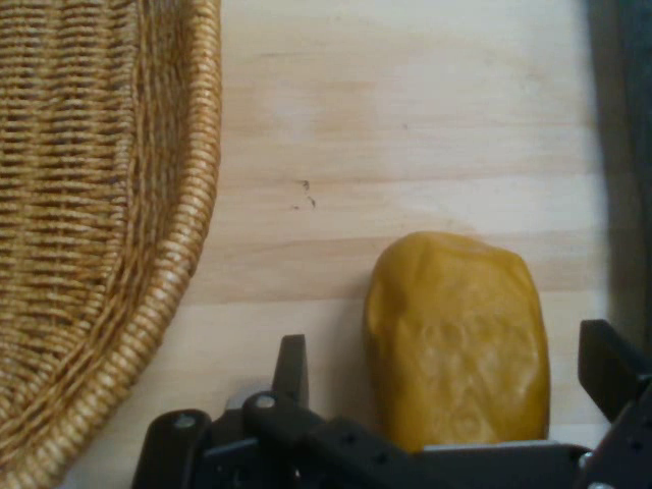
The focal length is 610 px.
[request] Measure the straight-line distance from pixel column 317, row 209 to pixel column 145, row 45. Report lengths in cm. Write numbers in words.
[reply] Ten centimetres.
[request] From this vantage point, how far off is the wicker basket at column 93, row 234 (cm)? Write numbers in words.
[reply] Twenty-three centimetres.
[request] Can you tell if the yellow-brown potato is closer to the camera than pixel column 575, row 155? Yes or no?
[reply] Yes.
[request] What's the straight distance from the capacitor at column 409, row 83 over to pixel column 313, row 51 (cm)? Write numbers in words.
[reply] Capacitor not found.
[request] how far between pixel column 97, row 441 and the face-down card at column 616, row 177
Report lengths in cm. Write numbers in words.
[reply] Not in view.
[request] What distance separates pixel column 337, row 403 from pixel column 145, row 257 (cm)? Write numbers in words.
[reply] Nine centimetres.
